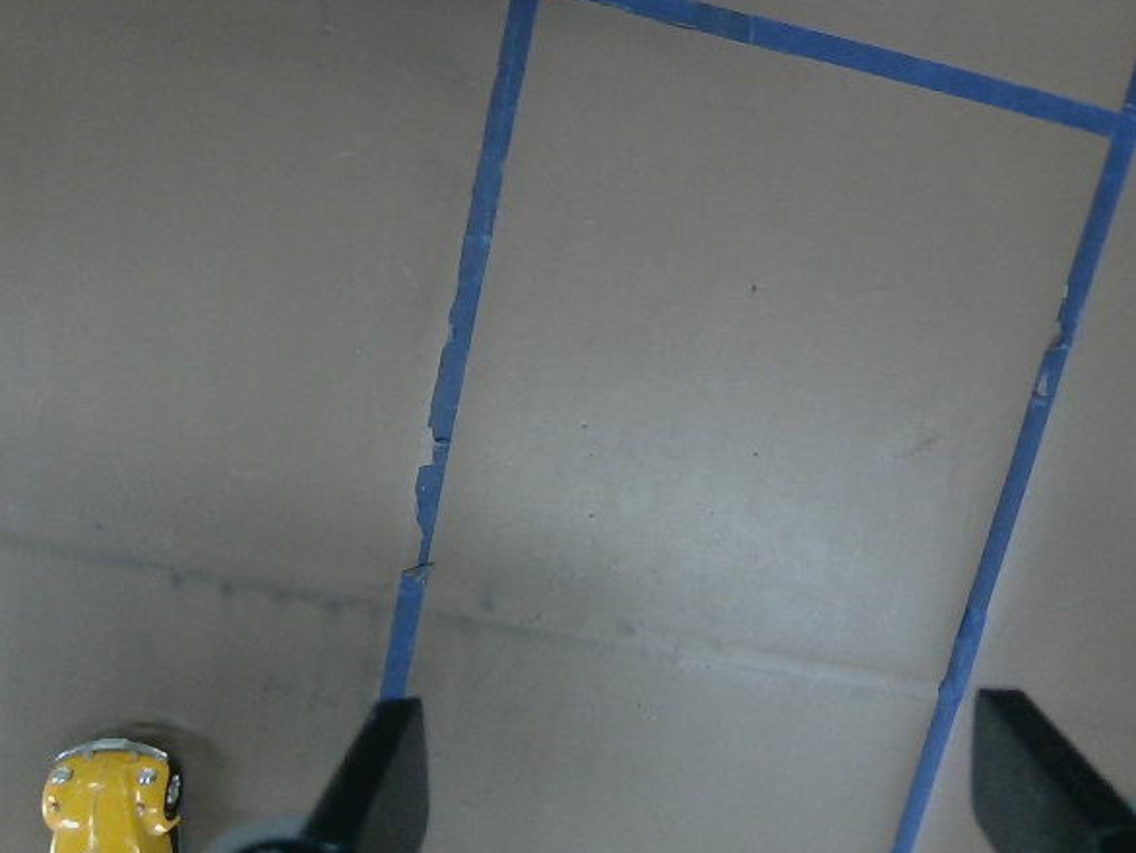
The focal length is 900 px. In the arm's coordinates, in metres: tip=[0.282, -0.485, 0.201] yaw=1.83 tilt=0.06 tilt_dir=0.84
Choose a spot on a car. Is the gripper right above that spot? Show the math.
Car: at (109, 789)
Spot straight below the gripper: (638, 463)
Gap right in the image ≈ -0.212 m
Gap up in the image ≈ -0.122 m
Image right, in the arm's axes = (cos(yaw), sin(yaw)) = (cos(1.83), sin(1.83)) = (-0.256, 0.967)
Image up, in the arm's axes = (-sin(yaw), cos(yaw)) = (-0.967, -0.256)
Move = gap right · image right + gap up · image up = -0.212 · (-0.256, 0.967) + (-0.122) · (-0.967, -0.256) = (0.172, -0.174) m
Target = tip + move = (0.282, -0.485) + (0.172, -0.174) = (0.454, -0.659) m
Distance to move = √(0.172² + (-0.174)²) = 0.245 m
Lined up (within 0.02 m)? 0.245 ≥ 0.02, so no
